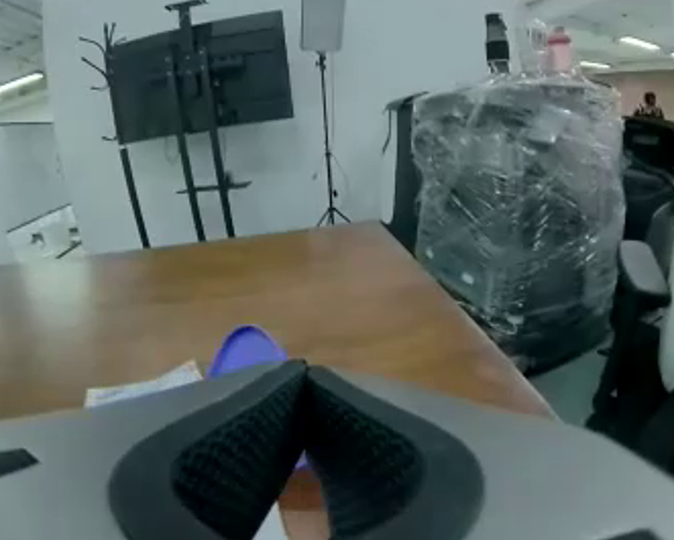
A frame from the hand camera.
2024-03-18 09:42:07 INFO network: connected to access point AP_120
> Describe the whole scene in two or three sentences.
A gripper with dark, textured fingers is held over a brown wooden table, with a purple-blue object and something pale and flat partly hidden behind it. Beyond the table are a screen on a stand, a light on a tripod and a bulky stack wrapped in clear plastic, with a pale wall behind. Part of a chair is visible on the right.
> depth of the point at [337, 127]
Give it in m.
2.06
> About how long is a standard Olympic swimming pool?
A standard Olympic swimming pool is 50 metres long.
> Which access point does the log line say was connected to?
The log line says it connected to access point AP_120.
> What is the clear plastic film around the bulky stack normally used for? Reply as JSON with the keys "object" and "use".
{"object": "clear plastic wrap", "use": "holding items together and protecting them during moving or storage"}
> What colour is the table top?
The table top is brown.
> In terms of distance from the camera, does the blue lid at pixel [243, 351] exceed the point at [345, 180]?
no
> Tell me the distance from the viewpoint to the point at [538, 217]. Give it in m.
0.86
